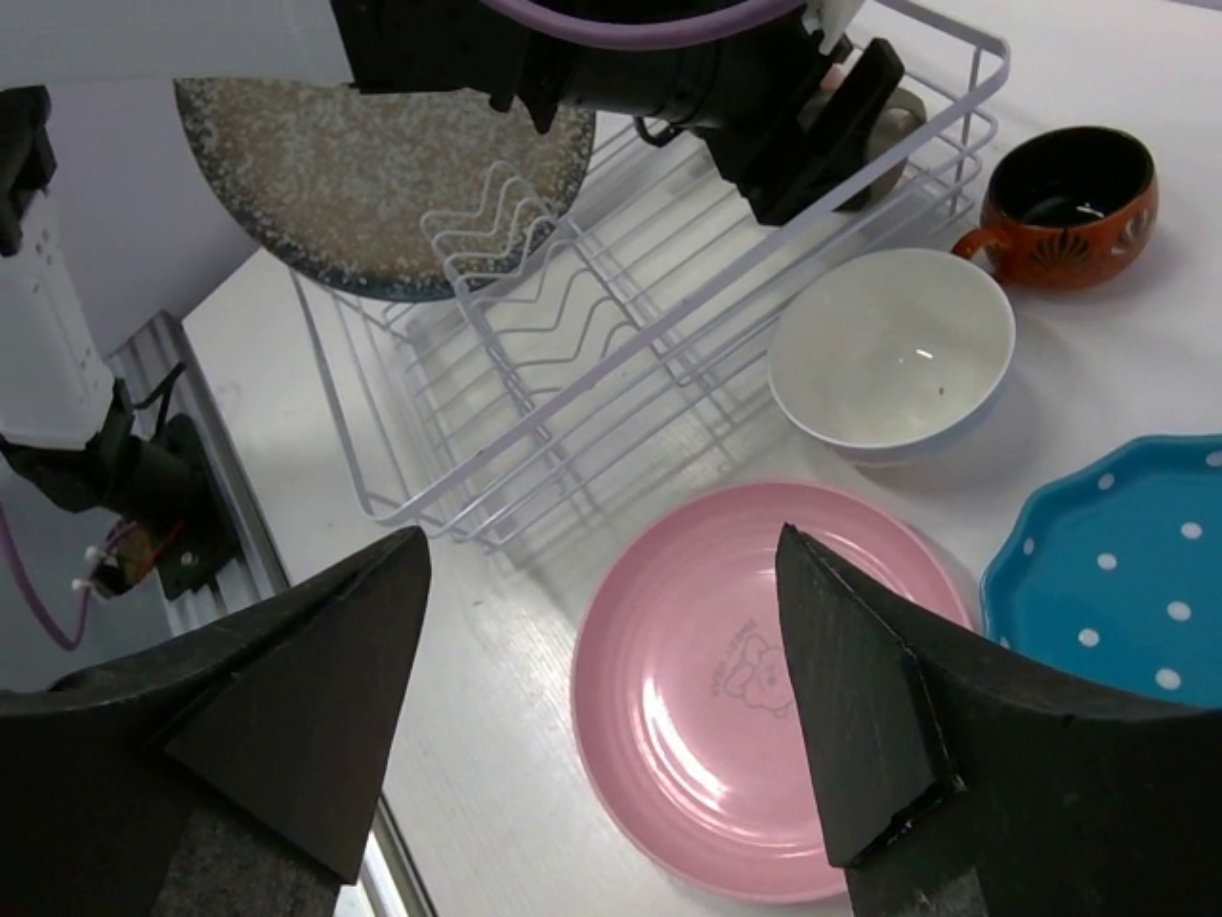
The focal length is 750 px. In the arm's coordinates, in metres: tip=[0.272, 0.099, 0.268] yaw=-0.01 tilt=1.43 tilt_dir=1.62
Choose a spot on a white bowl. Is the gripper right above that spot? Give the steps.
White bowl: pixel (892, 352)
Spot straight below the gripper: (834, 756)
Error right in the picture ≈ 0.064 m
Error up in the picture ≈ 0.202 m
Picture right, in the arm's axes = (cos(yaw), sin(yaw)) = (cos(-0.01), sin(-0.01)) = (1.000, -0.010)
Picture up, in the arm's axes = (-sin(yaw), cos(yaw)) = (0.010, 1.000)
Move = error right × picture right + error up × picture up = 0.064 × (1.000, -0.010) + 0.202 × (0.010, 1.000) = (0.066, 0.201) m
Target = tip + move = (0.272, 0.099) + (0.066, 0.201) = (0.338, 0.300) m
Distance to move = √(0.066² + 0.201²) = 0.212 m
Lined up (within 0.02 m)? 0.212 ≥ 0.02, so no
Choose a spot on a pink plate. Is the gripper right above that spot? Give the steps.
Pink plate: pixel (684, 717)
Spot straight below the gripper: (834, 756)
Error right in the picture ≈ -0.072 m
Error up in the picture ≈ 0.022 m
Picture right, in the arm's axes = (cos(yaw), sin(yaw)) = (cos(-0.01), sin(-0.01)) = (1.000, -0.010)
Picture up, in the arm's axes = (-sin(yaw), cos(yaw)) = (0.010, 1.000)
Move = error right × picture right + error up × picture up = -0.072 × (1.000, -0.010) + 0.022 × (0.010, 1.000) = (-0.072, 0.023) m
Target = tip + move = (0.272, 0.099) + (-0.072, 0.023) = (0.200, 0.122) m
Distance to move = √((-0.072)² + 0.023²) = 0.076 m
Lined up (within 0.02 m)? 0.076 ≥ 0.02, so no
